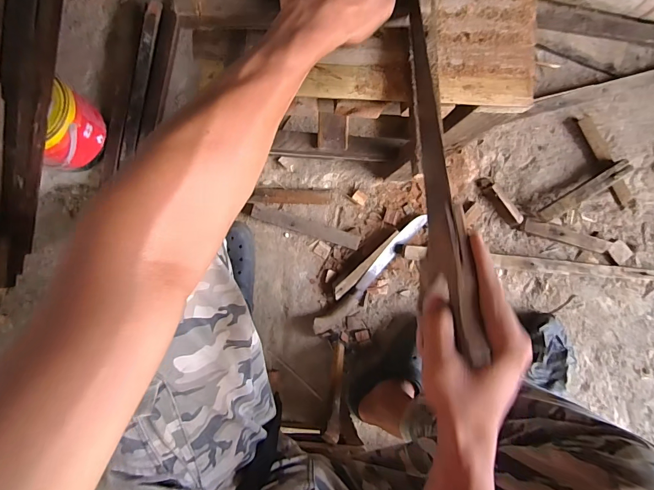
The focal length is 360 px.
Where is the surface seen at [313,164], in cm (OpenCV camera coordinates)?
(-3.2, -17.6, 77.8)

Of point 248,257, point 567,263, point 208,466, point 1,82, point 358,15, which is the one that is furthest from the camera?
point 567,263

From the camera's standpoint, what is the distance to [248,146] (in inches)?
9.46

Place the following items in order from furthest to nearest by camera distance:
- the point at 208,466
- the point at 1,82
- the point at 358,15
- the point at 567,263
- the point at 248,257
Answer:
the point at 567,263
the point at 248,257
the point at 1,82
the point at 208,466
the point at 358,15

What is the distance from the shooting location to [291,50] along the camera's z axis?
261 millimetres

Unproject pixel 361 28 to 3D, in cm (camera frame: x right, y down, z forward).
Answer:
(3.1, -19.8, 32.1)

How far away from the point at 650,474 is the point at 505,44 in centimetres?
45.1

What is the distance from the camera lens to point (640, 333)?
2.943 feet

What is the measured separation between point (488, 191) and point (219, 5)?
0.709m

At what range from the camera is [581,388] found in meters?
0.871

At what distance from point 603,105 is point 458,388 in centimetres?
92.2

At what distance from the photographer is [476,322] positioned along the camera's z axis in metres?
0.268

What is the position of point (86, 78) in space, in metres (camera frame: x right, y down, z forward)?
(-0.513, -0.356, 0.723)

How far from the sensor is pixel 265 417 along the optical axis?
49.9 cm

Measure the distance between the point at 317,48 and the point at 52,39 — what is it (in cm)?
56.3

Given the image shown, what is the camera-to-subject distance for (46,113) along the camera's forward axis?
549 mm

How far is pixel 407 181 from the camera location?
0.816 m

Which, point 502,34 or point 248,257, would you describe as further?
point 248,257

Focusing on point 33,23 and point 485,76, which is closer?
point 485,76

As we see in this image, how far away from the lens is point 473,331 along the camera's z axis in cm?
26.5

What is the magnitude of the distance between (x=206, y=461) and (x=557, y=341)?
713 millimetres

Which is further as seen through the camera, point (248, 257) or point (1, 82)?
point (248, 257)

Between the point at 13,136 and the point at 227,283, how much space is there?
450 mm
